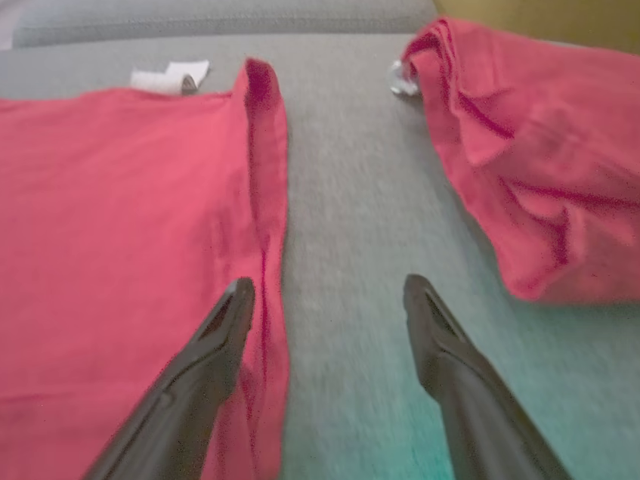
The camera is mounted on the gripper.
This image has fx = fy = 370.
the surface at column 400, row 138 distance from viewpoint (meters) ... 0.18
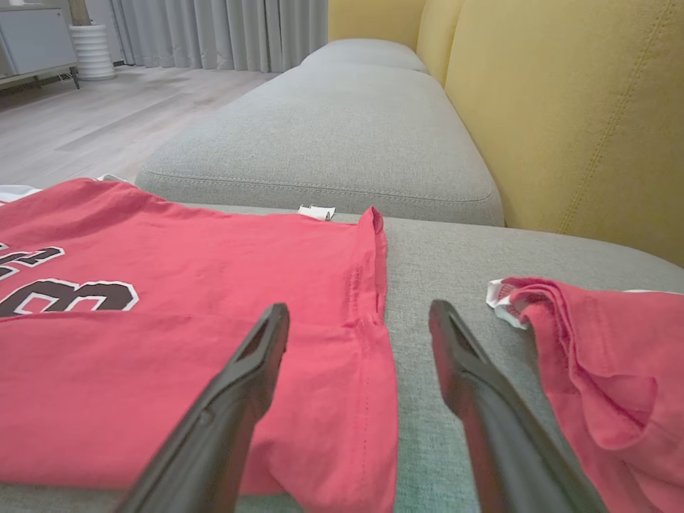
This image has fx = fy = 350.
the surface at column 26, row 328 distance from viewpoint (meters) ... 0.16
